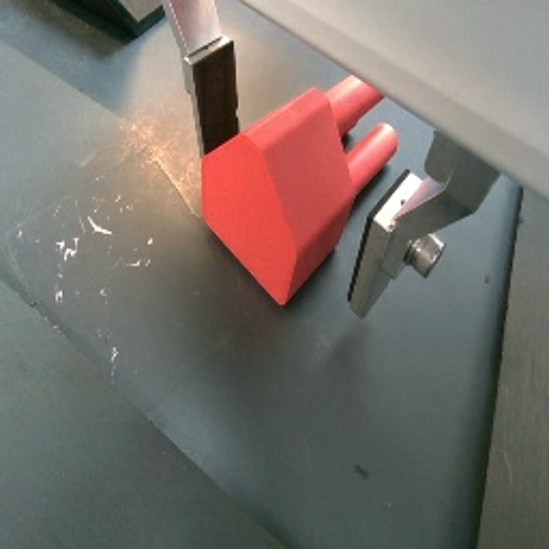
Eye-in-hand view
Estimate the distance from the camera to point (221, 530).
A) 16.2 cm
B) 5.6 cm
C) 3.3 cm
D) 9.5 cm
D) 9.5 cm
If I'm looking through this camera, how far away is point (344, 58)?
A) 7.8 cm
B) 5.2 cm
A) 7.8 cm
I want to know how far point (378, 217) is from the camera.
A) 11.2 cm
B) 17.6 cm
C) 7.2 cm
A) 11.2 cm
which is deeper point (71, 397) or point (266, 95)
A) point (266, 95)
B) point (71, 397)
A) point (266, 95)
So how far is point (378, 217) from point (71, 397)?
A) 10.8 cm
B) 16.6 cm
A) 10.8 cm
Estimate the distance that separates point (266, 95) and point (221, 530).
A) 18.2 cm
B) 9.9 cm
C) 5.3 cm
D) 33.7 cm
A) 18.2 cm
